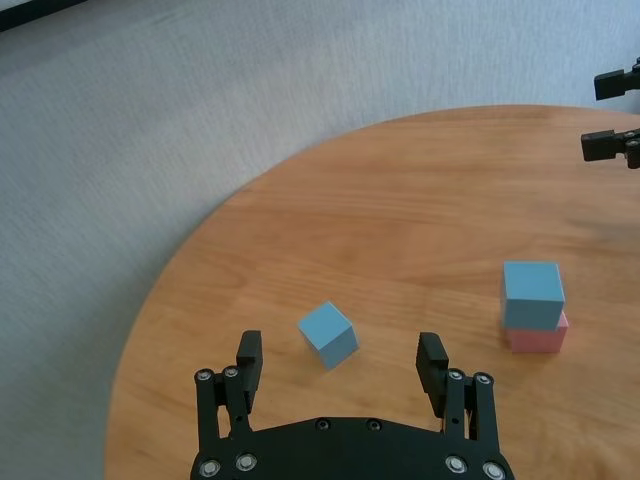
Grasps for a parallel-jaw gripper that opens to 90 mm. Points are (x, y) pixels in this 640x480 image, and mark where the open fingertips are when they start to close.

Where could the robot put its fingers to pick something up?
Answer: [[302, 363], [358, 321]]

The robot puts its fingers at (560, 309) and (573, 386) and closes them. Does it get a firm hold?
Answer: No

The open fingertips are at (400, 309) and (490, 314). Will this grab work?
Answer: No

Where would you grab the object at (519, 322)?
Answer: [[482, 308], [585, 313]]

